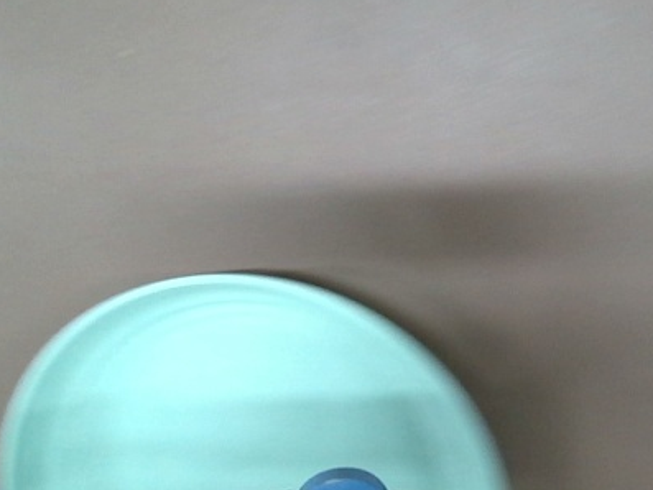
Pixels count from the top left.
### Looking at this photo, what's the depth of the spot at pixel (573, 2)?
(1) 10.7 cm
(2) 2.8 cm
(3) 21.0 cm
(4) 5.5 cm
(3) 21.0 cm

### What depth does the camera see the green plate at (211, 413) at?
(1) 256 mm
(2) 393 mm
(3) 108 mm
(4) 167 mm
(1) 256 mm

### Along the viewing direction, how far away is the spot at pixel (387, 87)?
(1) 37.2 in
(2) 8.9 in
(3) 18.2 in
(2) 8.9 in

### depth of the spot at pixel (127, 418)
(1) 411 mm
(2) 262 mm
(2) 262 mm

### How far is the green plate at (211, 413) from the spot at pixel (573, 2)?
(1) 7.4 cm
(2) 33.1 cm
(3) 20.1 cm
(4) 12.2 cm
(3) 20.1 cm

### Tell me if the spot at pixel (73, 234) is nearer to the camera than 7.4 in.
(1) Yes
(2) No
(2) No

